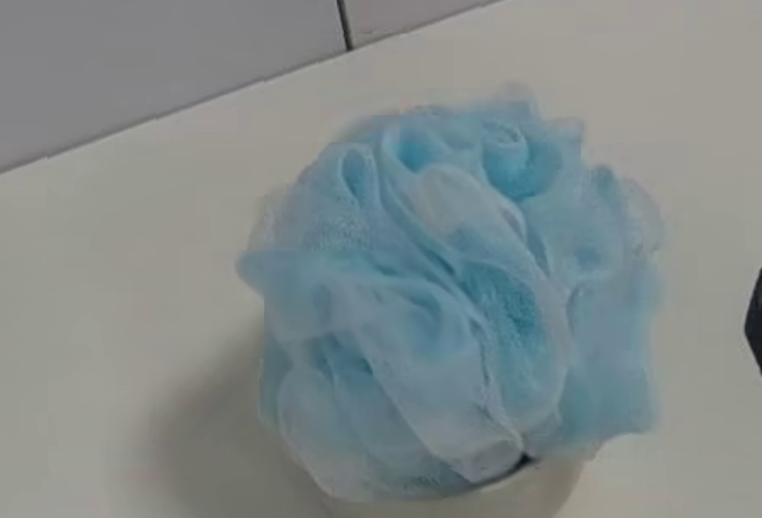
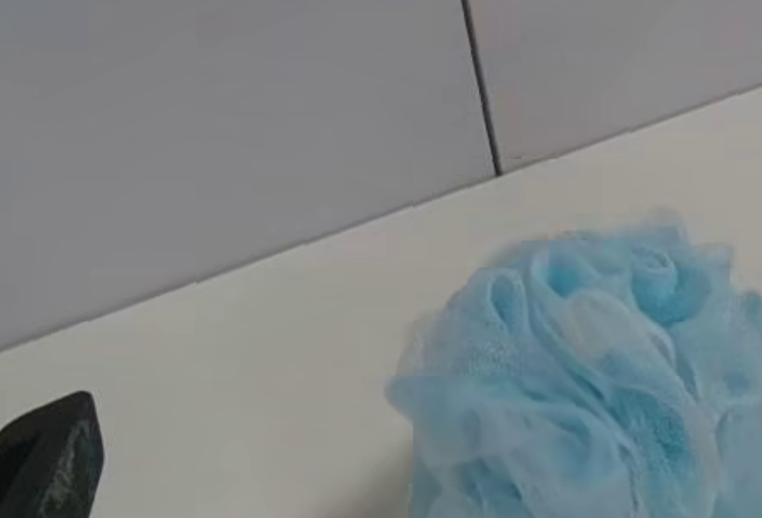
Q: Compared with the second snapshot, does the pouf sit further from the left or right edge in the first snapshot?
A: right
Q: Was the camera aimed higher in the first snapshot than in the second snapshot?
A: no
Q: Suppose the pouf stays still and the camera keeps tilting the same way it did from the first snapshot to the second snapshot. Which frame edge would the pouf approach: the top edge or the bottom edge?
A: the bottom edge
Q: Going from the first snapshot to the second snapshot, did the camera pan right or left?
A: left
